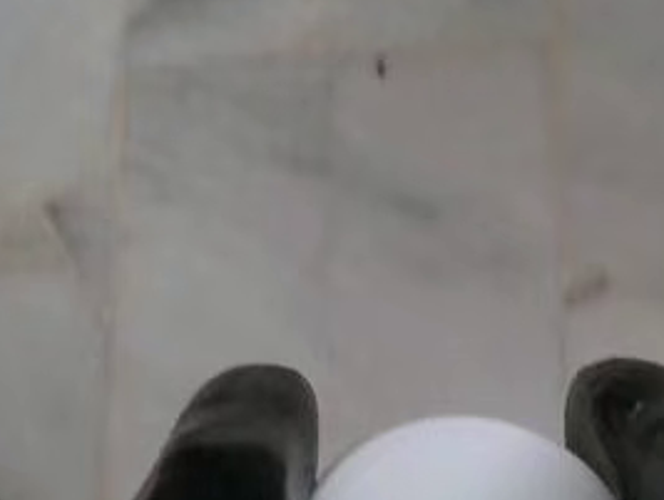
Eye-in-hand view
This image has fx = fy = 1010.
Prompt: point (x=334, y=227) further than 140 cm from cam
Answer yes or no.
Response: no

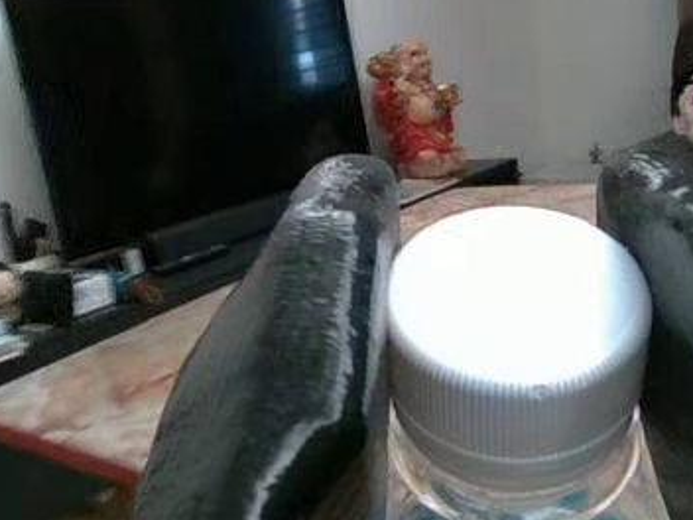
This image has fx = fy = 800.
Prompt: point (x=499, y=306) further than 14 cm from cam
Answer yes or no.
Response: no

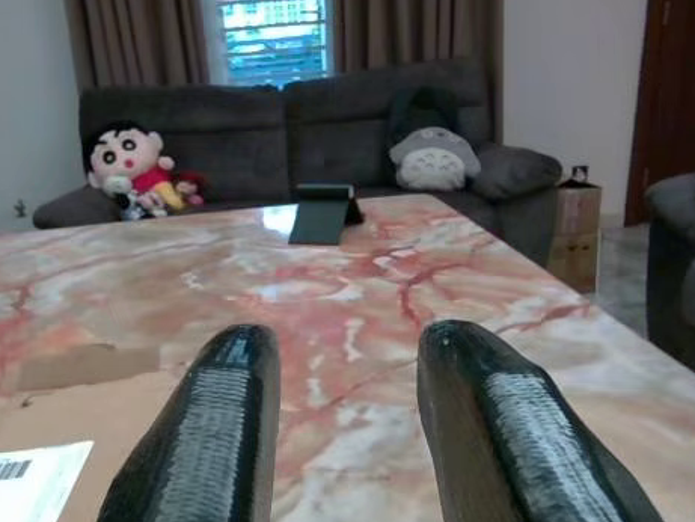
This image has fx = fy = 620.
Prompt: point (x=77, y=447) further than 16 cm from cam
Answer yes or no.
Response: yes

